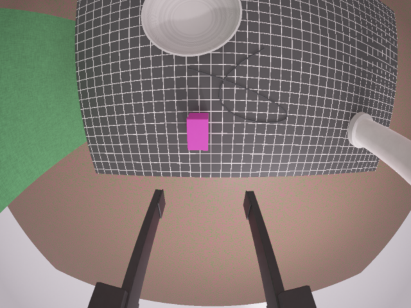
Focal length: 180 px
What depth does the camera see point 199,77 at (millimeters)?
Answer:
About 297 mm
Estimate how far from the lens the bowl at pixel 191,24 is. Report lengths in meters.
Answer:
About 0.251 m
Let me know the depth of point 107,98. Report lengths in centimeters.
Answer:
About 31.5 cm
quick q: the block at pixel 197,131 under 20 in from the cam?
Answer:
Yes
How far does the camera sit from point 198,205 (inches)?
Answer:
About 59.5 in
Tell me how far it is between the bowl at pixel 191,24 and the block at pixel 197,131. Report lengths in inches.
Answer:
About 7.7 in
